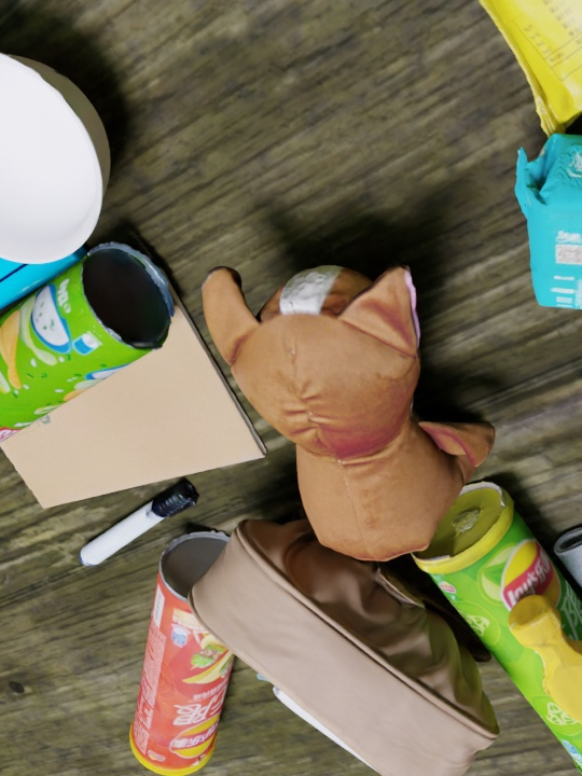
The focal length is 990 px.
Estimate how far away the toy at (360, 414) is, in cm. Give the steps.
Edge pixels: (229, 268), (384, 561)
True span across the line of sight ≈ 18.6 cm
Span in the image = √((384 − 229)² + (561 − 268)²) = 331 px
Distance from the camera = focal length × true span ÷ span in the image = 990 × 18.6 ÷ 331 = 55.6 cm
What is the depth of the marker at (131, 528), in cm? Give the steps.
Edge pixels: (80, 562), (195, 488)
True span across the line of sight ≈ 10.2 cm
Span in the image = √((195 − 80)² + (562 − 488)²) = 137 px
Distance from the camera = focal length × true span ÷ span in the image = 990 × 10.2 ÷ 137 = 73.7 cm
